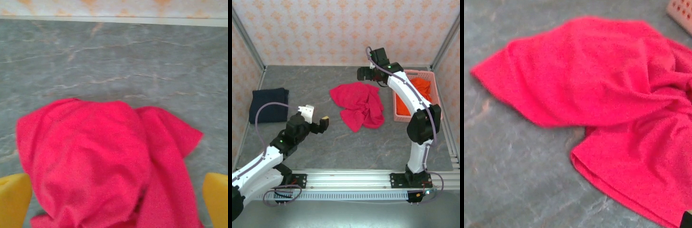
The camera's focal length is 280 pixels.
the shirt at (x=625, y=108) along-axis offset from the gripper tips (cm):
21.4
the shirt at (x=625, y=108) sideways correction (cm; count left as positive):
-9.2
